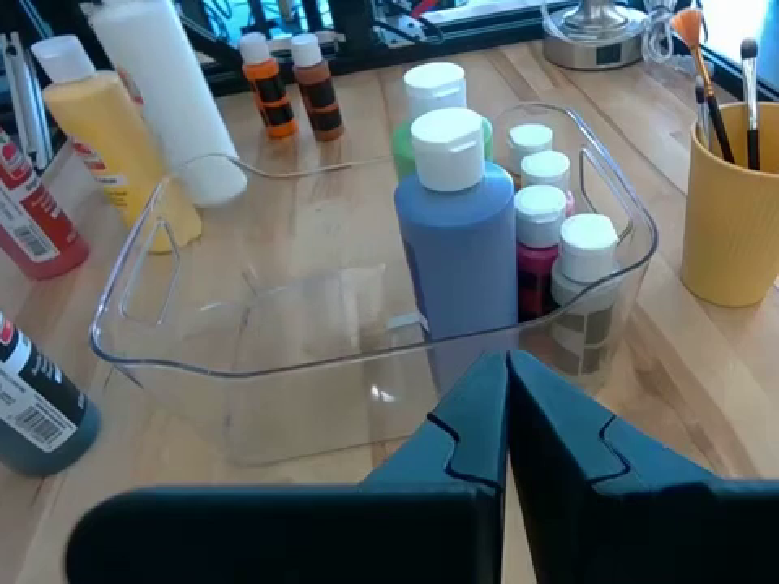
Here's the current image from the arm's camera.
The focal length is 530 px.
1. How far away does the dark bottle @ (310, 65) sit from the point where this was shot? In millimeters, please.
512 mm.
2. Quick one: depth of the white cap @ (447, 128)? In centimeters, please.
19.3 cm from the camera.
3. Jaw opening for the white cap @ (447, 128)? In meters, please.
The white cap @ (447, 128): about 0.025 m.
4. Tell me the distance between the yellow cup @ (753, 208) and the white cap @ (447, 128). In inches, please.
roughly 7.1 in
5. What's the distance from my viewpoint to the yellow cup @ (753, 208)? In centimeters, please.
The depth is 27.6 cm.
